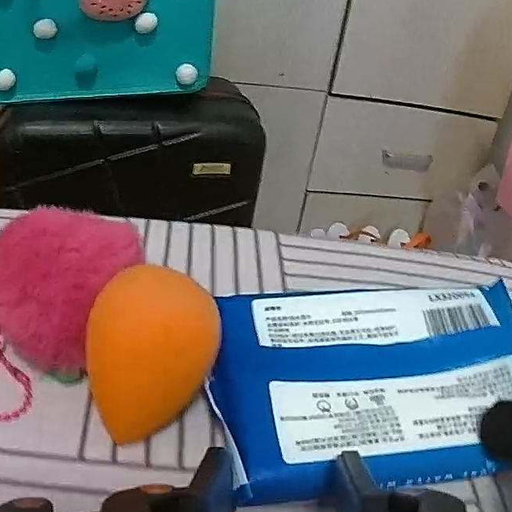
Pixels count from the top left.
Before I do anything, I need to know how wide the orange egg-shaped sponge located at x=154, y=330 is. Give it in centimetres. 3.9 cm
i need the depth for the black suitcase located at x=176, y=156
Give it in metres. 0.702 m
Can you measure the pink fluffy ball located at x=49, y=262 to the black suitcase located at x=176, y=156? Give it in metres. 0.559 m
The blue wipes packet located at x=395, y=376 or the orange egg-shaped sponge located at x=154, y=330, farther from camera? The blue wipes packet
